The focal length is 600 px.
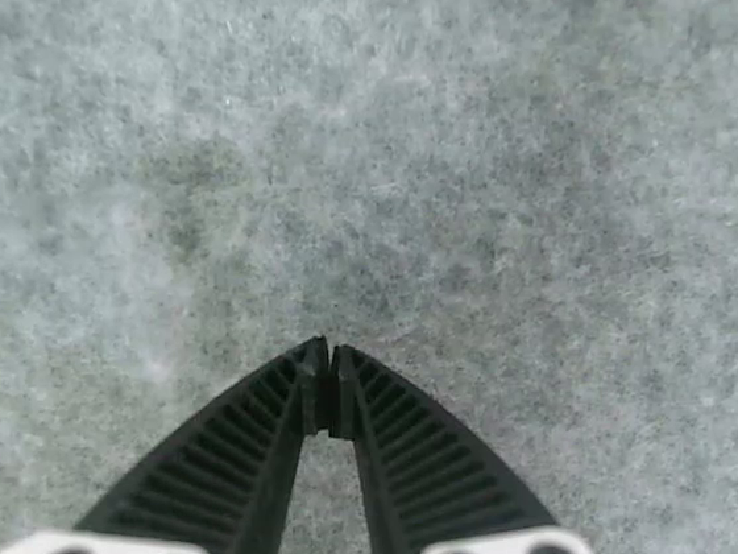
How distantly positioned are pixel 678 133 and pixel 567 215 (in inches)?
1.24

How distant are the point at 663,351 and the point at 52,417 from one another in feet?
0.456

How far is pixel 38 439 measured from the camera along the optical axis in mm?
128

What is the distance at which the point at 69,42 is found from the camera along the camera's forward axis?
0.382 feet

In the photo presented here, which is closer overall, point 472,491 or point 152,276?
point 472,491

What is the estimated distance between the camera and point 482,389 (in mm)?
140

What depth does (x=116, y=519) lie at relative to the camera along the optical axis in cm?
8.0

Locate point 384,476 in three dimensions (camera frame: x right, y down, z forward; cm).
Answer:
(0.2, 3.0, 9.2)

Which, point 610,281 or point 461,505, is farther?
point 610,281

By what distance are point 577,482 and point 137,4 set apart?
0.474ft

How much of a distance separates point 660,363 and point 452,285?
55 millimetres

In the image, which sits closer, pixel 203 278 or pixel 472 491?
pixel 472 491

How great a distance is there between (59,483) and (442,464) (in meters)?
0.087

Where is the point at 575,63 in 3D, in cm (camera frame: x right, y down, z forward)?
(4.5, -4.7, 13.2)

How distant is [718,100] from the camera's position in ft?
0.453

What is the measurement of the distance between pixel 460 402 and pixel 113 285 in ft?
0.265

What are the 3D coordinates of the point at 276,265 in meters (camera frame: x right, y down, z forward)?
(-0.020, -0.002, 0.129)

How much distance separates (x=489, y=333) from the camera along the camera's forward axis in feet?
0.454

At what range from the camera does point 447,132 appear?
0.130 meters

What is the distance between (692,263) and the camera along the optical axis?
0.470 ft

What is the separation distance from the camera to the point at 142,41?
11.8 cm
